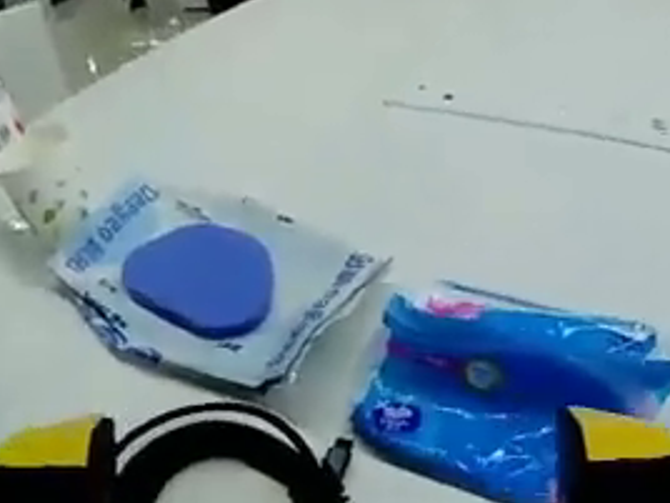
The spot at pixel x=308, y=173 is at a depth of 40 cm.
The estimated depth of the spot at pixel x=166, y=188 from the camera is 38 cm.
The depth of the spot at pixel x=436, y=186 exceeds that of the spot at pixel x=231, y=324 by 9 cm.
